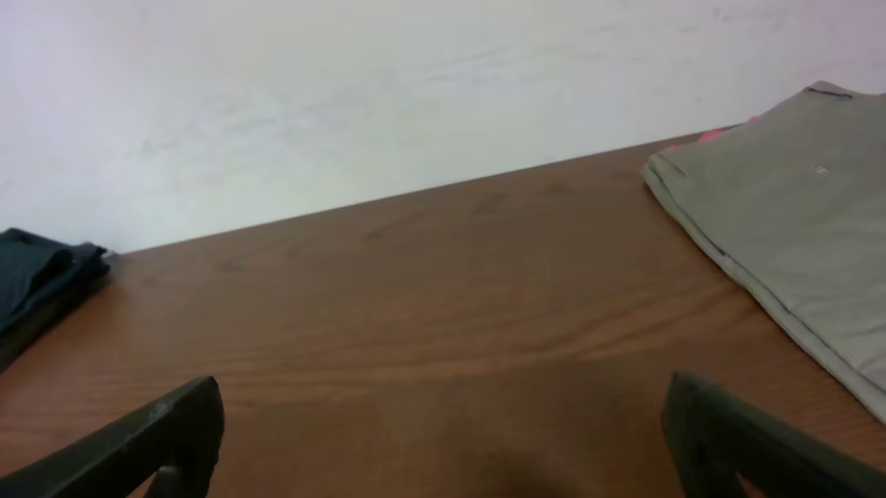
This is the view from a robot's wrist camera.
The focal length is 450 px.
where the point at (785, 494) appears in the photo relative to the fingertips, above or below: below
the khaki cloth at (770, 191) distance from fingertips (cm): 42.8
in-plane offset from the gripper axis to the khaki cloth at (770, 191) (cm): right: 29.1, then down: 4.8
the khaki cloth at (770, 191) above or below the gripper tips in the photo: above
